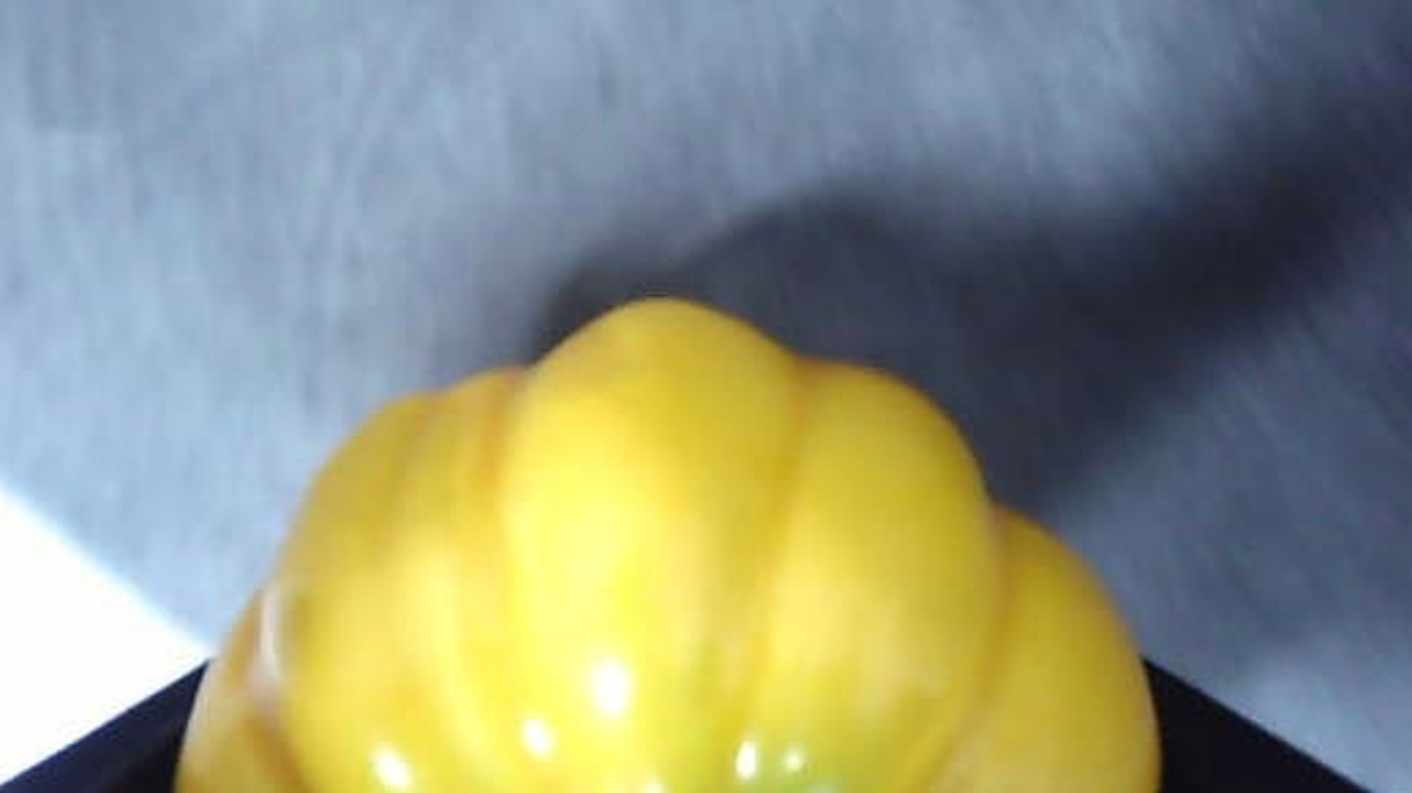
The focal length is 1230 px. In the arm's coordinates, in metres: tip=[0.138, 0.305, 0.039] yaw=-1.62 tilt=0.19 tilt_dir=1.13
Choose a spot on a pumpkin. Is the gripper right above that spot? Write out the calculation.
Pumpkin: at (674, 663)
Where the gripper would land: (677, 683)
Offset right in the image: about 0.006 m
Offset up in the image: about 0.023 m
Image right, in the arm's axes = (cos(yaw), sin(yaw)) = (cos(-1.62), sin(-1.62)) = (-0.049, -0.999)
Image up, in the arm's axes = (-sin(yaw), cos(yaw)) = (0.999, -0.049)
Move = offset right * image right + offset up * image up = 0.006 * (-0.049, -0.999) + 0.023 * (0.999, -0.049) = (0.023, -0.007) m
Goal = tip + move = (0.138, 0.305) + (0.023, -0.007) = (0.161, 0.298) m
Length of the move = sqrt(0.023^2 + (-0.007)^2) = 0.024 m
Lined up (within 0.02 m)? 0.024 >= 0.02, so no
